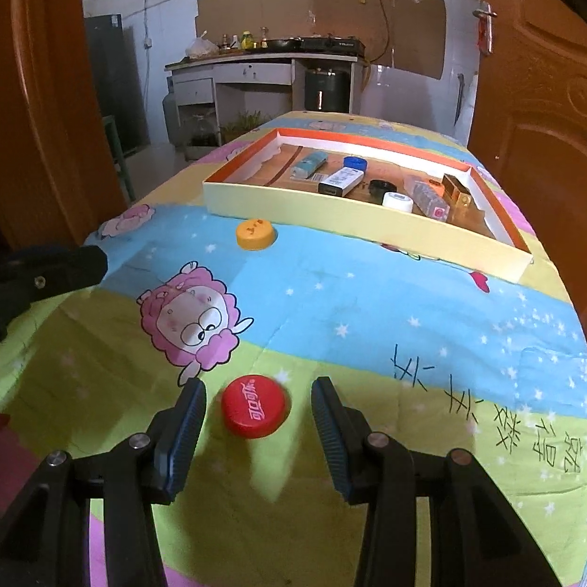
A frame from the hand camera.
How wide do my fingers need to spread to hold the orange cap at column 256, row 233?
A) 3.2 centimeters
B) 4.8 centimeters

A)

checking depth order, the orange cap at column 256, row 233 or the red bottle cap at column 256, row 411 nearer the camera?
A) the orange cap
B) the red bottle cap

B)

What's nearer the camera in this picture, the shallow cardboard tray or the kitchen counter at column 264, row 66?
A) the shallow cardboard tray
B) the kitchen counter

A)

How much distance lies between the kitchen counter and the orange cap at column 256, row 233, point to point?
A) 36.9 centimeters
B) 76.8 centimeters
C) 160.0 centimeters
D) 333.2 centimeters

C)

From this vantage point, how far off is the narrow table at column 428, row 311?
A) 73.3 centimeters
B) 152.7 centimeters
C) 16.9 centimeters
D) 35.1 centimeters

C)

